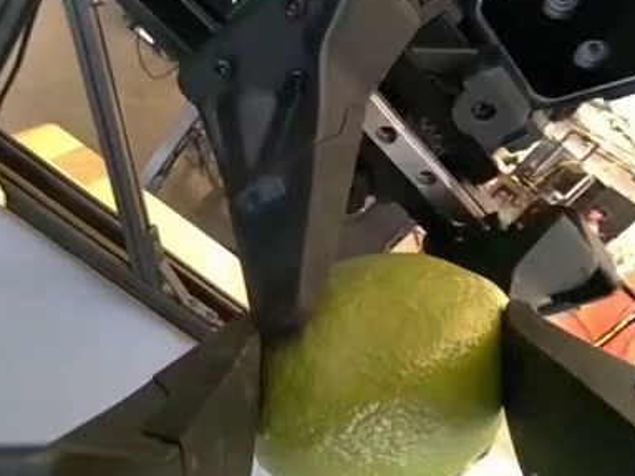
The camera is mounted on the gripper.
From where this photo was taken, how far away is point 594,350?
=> 8.3cm
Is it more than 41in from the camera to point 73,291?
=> no
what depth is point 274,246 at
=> 10.5cm
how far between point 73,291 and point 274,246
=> 41.0cm
